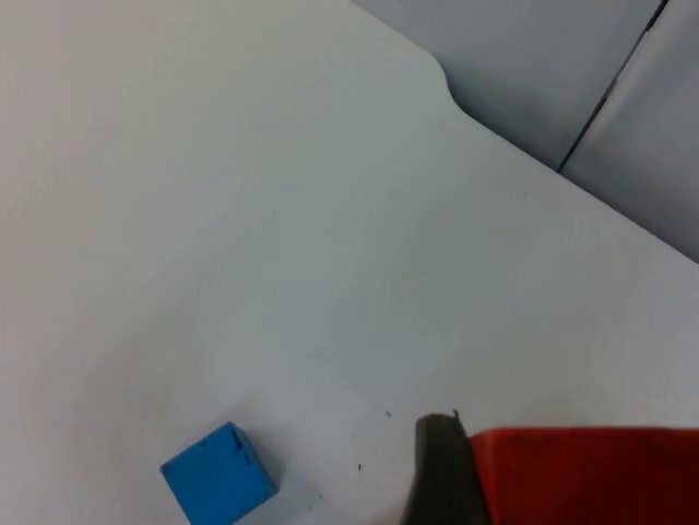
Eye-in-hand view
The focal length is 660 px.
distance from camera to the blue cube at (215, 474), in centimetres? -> 40.0 centimetres
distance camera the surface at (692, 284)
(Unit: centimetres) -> 48.7 centimetres
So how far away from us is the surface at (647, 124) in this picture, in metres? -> 0.463 metres
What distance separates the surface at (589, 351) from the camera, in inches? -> 18.6 inches
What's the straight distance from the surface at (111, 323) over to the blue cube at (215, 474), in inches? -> 5.8 inches
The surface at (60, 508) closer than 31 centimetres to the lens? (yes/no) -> No
